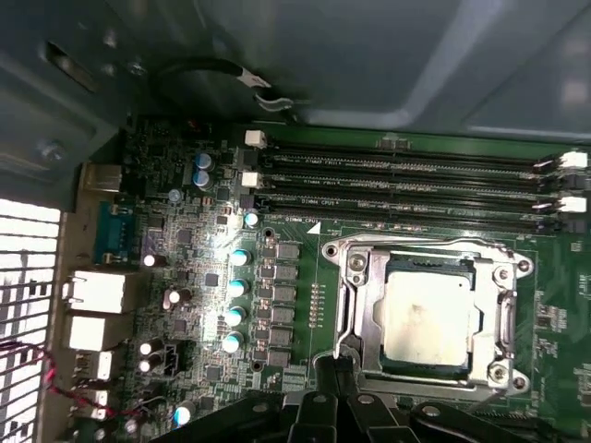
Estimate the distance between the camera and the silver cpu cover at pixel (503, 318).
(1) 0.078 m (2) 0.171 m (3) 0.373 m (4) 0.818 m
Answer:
(2) 0.171 m
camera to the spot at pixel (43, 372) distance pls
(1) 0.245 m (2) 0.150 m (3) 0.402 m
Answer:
(2) 0.150 m
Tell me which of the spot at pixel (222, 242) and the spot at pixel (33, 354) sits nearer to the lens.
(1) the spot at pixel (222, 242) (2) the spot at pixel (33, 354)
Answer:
(2) the spot at pixel (33, 354)
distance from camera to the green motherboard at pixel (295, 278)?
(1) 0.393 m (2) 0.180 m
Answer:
(2) 0.180 m
